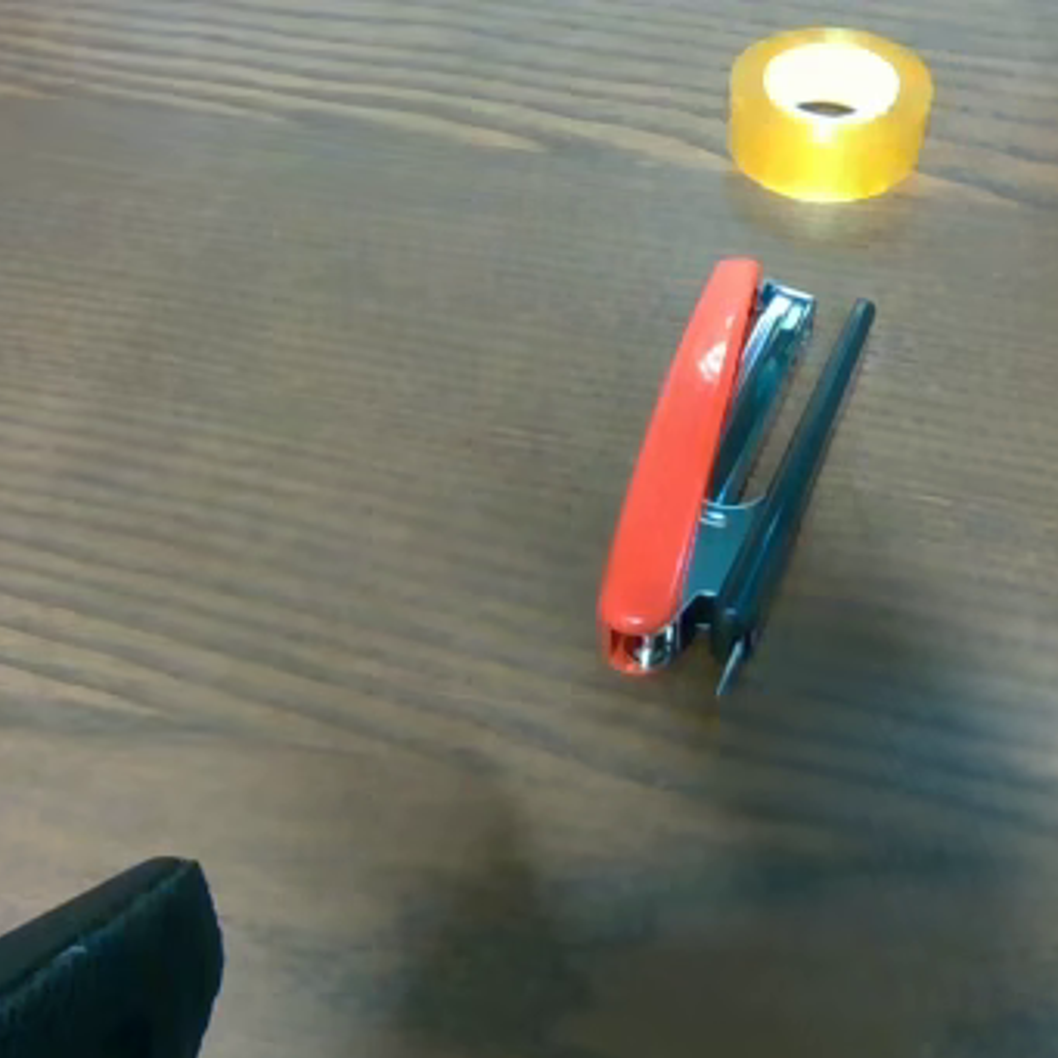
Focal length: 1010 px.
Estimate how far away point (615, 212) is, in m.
0.273
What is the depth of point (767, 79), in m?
0.273
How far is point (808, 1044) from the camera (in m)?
0.169
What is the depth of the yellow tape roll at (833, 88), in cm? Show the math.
True span ~ 5.2 cm
Opposite edges: (730, 114), (926, 114)
Span in pixels = 926 - 730 = 196 px
Distance from the camera = focal length * true span / span in pixels = 1010 * 5.2 / 196 = 26.8 cm
